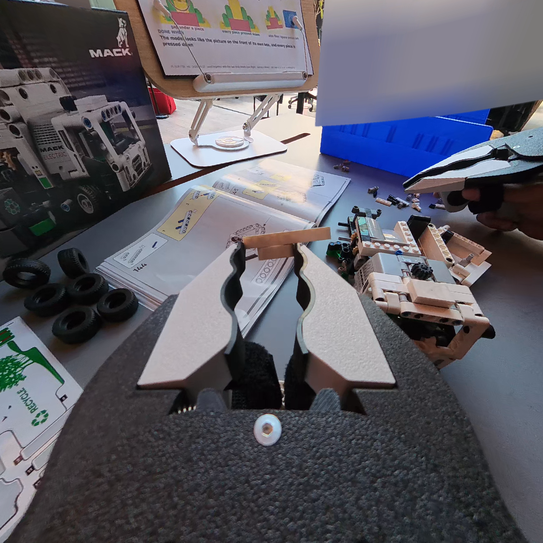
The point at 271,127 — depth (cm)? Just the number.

62.9

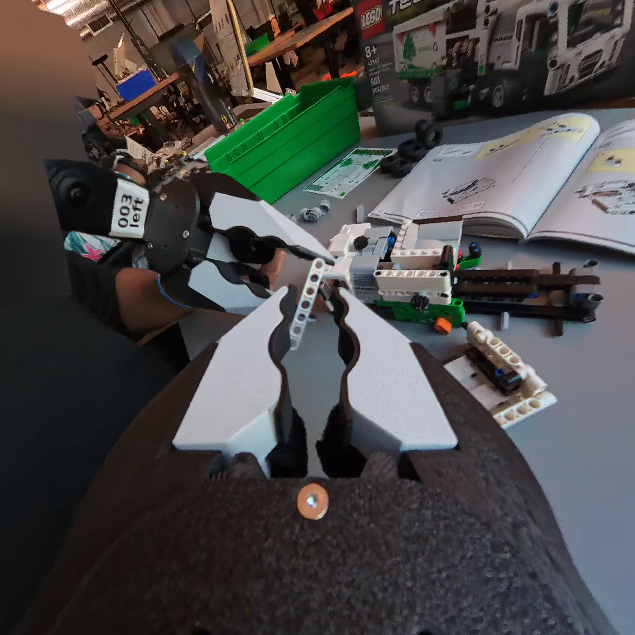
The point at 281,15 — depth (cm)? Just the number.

481.5

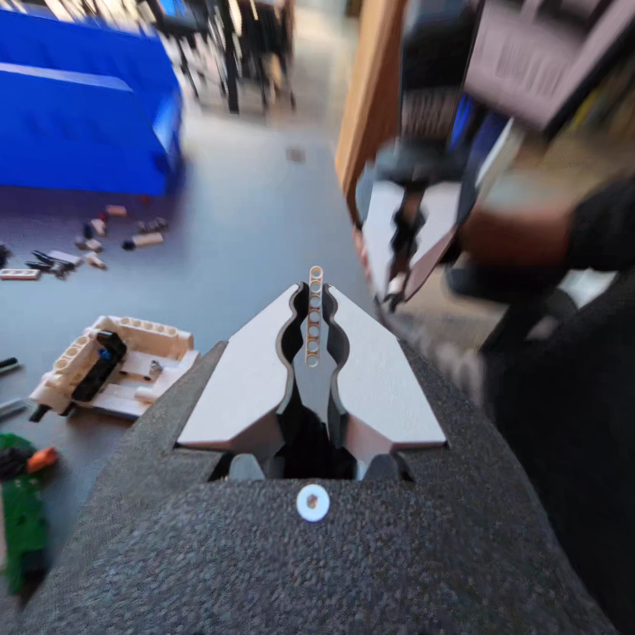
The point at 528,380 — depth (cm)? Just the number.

29.1

